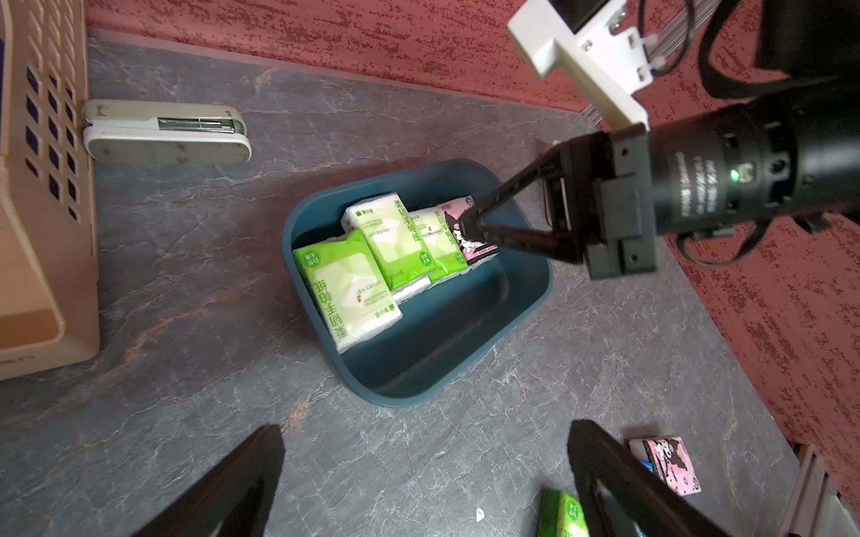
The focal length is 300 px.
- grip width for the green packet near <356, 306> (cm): 5.0
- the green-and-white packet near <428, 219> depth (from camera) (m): 0.315
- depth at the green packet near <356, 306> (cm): 21.2
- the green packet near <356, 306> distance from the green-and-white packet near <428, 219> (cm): 13.6
